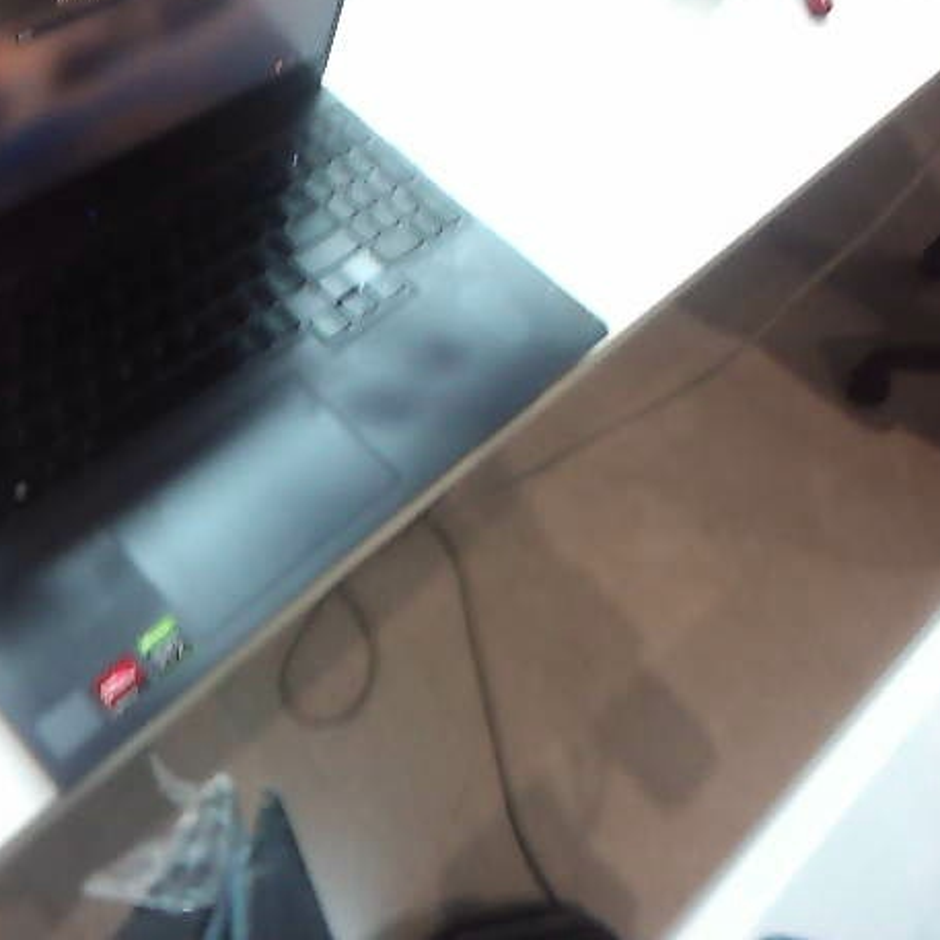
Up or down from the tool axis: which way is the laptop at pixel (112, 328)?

Down

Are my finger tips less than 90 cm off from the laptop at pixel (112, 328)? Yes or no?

Yes

